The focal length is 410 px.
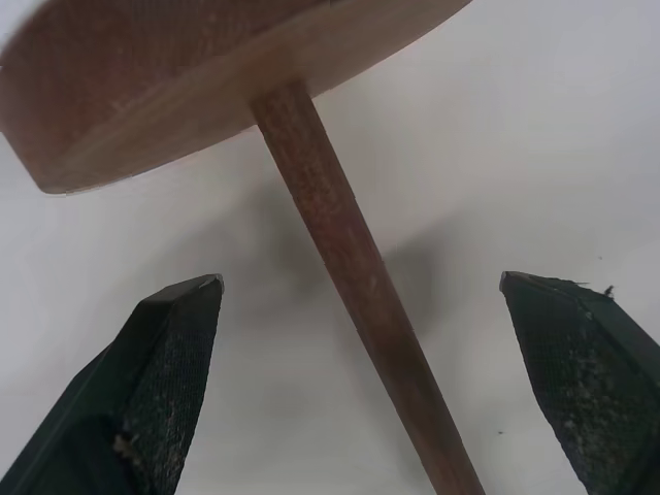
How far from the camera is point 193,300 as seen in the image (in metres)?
0.08

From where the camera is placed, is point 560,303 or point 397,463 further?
point 397,463

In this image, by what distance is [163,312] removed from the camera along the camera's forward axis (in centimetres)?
7.1

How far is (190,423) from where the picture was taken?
8.0 centimetres

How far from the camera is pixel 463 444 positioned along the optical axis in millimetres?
113

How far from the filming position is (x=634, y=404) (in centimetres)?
6.0

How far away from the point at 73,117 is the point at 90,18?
1.5 cm

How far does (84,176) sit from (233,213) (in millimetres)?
47

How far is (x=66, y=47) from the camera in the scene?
0.204ft

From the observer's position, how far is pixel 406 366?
0.09 m

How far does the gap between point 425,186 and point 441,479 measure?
8.6cm

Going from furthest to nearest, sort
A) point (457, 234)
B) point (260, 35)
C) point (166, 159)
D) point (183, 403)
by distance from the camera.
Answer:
point (457, 234), point (166, 159), point (183, 403), point (260, 35)

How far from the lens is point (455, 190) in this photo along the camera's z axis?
13.7 cm

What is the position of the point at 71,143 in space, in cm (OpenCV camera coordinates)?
(-4.3, -1.8, 6.8)

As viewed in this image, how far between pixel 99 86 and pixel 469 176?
0.11 metres

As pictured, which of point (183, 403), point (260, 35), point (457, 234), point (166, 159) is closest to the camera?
point (260, 35)

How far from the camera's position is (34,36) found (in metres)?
0.06

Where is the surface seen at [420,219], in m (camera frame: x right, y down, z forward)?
(0.030, -0.010, 0.136)

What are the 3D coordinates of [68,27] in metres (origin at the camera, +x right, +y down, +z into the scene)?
(-0.040, -0.034, 0.062)

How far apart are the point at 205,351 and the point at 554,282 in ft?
0.25

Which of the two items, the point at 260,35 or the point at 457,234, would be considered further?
the point at 457,234

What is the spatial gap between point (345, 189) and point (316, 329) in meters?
0.06

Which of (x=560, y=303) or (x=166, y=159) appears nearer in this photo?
(x=560, y=303)
